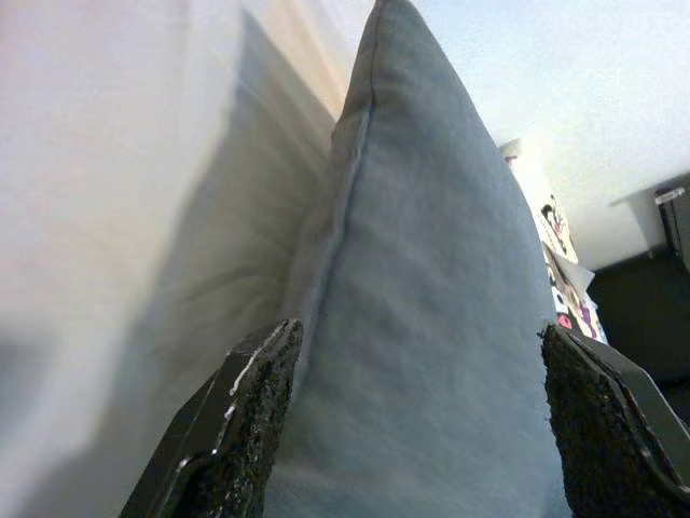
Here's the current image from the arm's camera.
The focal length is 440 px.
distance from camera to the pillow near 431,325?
18.3 cm or so.

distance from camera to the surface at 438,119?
24.2 cm or so.

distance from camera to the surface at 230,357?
9.0 cm or so.

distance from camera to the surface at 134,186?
20.9 cm or so.

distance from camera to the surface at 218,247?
24.0 cm or so.

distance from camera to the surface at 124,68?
23.1 cm or so.

